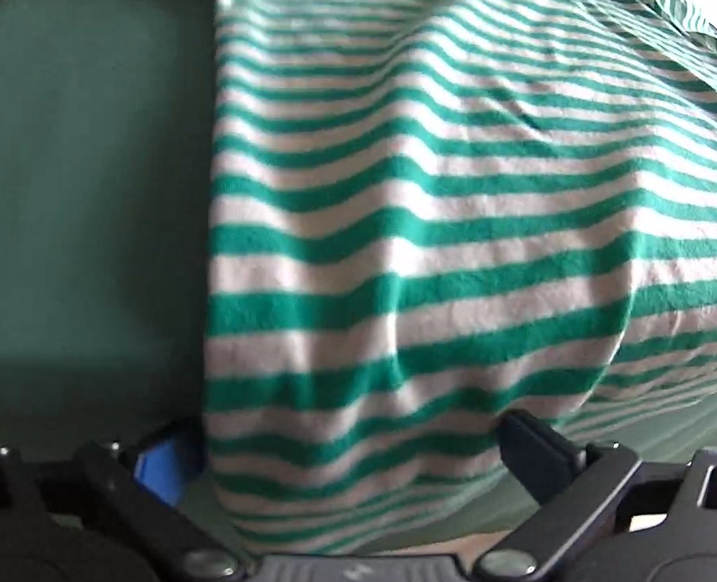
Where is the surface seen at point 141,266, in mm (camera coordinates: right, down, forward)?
(-59, -7, 131)

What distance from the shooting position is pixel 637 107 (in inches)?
8.42

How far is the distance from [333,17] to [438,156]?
0.409 feet

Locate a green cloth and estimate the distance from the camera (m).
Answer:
(18, 166), 0.142 m

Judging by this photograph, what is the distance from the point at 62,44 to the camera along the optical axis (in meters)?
0.193

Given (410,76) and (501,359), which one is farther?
(410,76)

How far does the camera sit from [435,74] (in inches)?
7.19

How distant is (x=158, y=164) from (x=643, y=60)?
0.312 meters

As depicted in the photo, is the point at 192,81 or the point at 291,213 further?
the point at 192,81

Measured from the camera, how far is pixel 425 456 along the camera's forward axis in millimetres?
141

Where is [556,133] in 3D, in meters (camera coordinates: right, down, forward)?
(0.076, -0.061, 0.180)

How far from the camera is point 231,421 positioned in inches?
4.74

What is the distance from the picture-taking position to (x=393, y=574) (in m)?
0.059

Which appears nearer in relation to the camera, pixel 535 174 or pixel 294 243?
pixel 294 243

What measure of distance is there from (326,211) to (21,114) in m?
0.132

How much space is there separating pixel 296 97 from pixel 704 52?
0.438 meters

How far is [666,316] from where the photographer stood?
0.147 metres

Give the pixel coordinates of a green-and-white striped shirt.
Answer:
(483,166)

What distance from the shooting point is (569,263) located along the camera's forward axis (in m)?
0.141
